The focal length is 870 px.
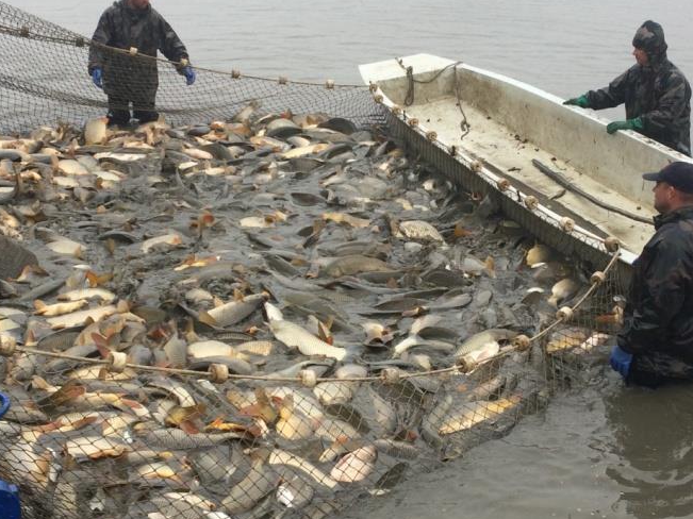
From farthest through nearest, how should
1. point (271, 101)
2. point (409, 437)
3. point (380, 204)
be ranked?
point (271, 101), point (380, 204), point (409, 437)

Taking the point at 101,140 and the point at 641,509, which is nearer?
the point at 641,509

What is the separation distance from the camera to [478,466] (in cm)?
560

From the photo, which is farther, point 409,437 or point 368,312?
point 368,312

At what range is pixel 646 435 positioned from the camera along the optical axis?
5894mm

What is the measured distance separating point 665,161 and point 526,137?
2.49 m

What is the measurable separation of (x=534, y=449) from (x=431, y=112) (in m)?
6.61

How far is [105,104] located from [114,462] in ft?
22.0

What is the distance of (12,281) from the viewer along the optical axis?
761 centimetres

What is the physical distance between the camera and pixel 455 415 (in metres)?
5.95

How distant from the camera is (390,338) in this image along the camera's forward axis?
6.87m

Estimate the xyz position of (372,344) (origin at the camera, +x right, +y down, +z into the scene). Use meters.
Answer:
(0.20, 0.66, 6.78)

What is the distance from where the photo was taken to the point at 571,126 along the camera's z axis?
9589 mm

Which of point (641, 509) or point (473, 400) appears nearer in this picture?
point (641, 509)

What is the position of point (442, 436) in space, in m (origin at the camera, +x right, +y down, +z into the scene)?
(0.64, 1.18, 5.81)

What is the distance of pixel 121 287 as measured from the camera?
7.50 m

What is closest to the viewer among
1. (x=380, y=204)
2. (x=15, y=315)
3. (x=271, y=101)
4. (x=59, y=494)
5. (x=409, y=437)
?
(x=59, y=494)

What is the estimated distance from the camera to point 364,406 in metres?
6.07

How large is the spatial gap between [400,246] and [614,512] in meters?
3.89

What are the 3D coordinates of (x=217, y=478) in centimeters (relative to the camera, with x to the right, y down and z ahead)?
(-79, 133, 529)

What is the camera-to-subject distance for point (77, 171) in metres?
9.94

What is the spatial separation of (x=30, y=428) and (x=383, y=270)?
3.54m

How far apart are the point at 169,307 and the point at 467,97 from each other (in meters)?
6.01
